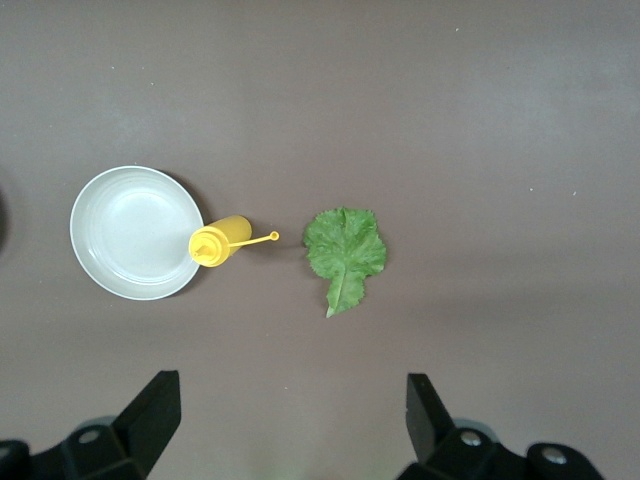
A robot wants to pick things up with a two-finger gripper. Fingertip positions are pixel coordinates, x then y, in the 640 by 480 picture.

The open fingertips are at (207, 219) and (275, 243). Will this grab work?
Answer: No

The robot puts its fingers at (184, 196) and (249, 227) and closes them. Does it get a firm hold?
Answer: No

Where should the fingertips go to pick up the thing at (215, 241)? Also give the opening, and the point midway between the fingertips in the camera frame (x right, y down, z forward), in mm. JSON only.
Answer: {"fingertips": [[208, 209], [232, 272]], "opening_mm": 79, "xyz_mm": [-120, 0, 454]}

